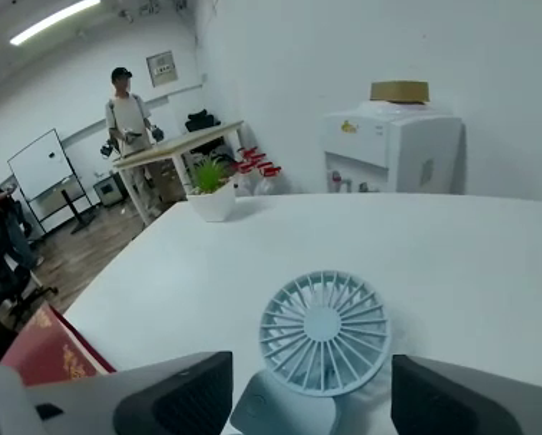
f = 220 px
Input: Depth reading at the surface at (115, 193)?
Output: Its depth is about 153.2 inches.
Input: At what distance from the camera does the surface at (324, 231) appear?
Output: Depth: 10.7 inches.
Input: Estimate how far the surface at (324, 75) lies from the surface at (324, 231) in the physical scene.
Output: Best guess: 39.3 inches.
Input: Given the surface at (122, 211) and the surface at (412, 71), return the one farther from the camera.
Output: The surface at (122, 211) lies farther out.
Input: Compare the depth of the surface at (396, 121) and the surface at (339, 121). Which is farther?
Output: My answer is the surface at (339, 121).
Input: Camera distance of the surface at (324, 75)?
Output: I'd say 37.5 inches.
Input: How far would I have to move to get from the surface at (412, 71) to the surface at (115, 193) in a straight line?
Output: That's roughly 187.9 inches.
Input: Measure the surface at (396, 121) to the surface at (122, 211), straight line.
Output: About 190.8 inches.
